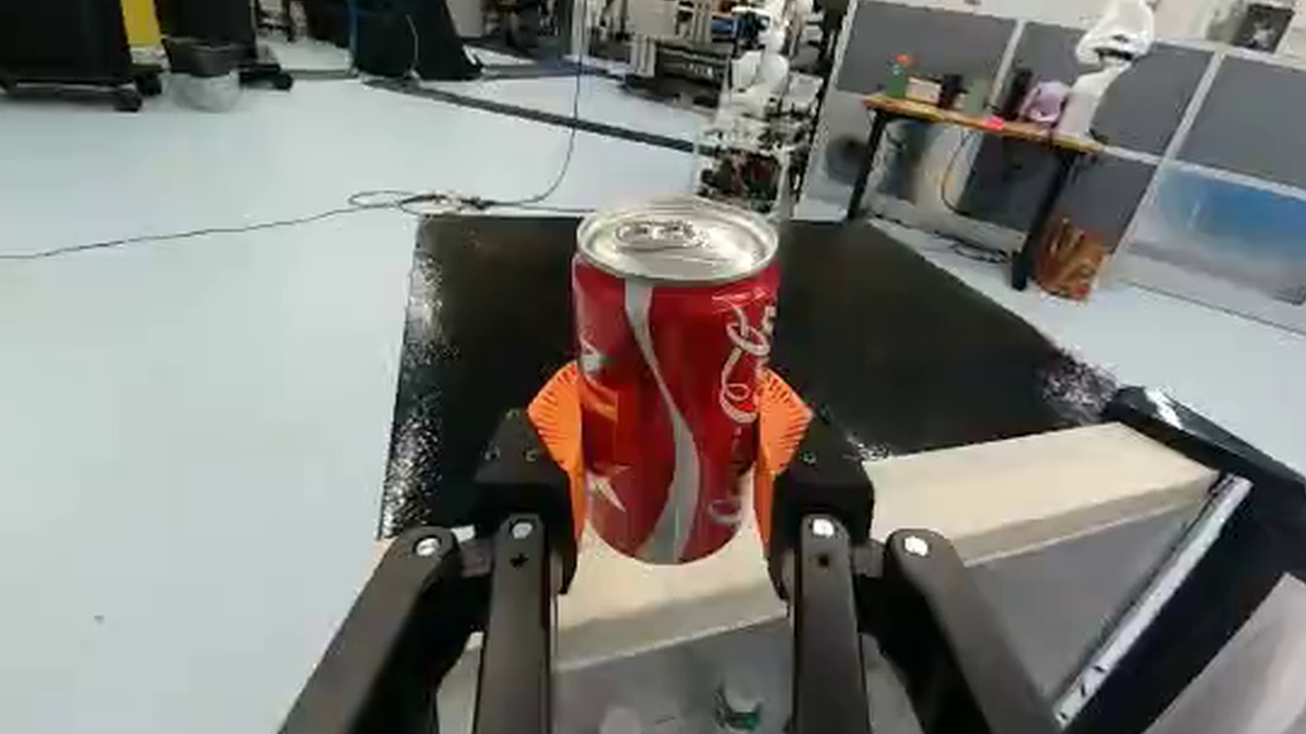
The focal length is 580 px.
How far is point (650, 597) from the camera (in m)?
0.208
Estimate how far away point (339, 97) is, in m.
4.252
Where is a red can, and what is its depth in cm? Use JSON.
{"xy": [672, 274], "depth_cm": 14.4}
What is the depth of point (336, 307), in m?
1.770
